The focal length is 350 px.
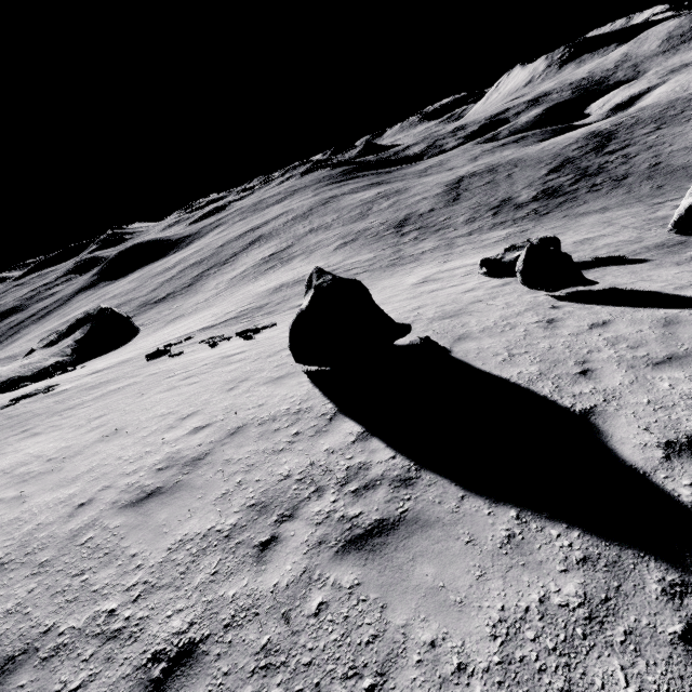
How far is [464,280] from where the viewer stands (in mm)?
17578

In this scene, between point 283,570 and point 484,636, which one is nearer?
point 484,636

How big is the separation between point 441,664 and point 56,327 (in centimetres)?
10020

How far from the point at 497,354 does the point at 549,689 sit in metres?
5.73

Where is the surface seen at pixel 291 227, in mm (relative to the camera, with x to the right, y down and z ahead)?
(-11333, -24573, 71812)

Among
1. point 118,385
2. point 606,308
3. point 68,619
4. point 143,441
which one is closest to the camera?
point 68,619

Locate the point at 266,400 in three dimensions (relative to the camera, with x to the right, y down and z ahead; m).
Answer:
(-1.89, 1.30, 8.22)

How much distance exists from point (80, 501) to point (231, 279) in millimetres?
51514

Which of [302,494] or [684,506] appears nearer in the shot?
[684,506]

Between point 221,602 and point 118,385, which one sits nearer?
point 221,602

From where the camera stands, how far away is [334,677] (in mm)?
3035

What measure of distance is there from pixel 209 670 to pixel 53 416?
12.6 meters

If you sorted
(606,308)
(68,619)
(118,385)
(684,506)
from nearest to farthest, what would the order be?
(684,506) < (68,619) < (606,308) < (118,385)

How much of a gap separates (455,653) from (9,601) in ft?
18.9

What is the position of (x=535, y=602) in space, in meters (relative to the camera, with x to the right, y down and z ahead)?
(1.74, 2.36, 3.18)

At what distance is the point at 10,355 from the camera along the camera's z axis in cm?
6203

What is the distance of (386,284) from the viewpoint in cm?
2195

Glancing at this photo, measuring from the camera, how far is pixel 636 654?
8.91 ft

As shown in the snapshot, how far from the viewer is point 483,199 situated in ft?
135

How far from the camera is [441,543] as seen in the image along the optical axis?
3.89 m

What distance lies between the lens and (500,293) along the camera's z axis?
12.9m

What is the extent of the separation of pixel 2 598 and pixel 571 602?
6.98m

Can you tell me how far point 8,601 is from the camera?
4.64m
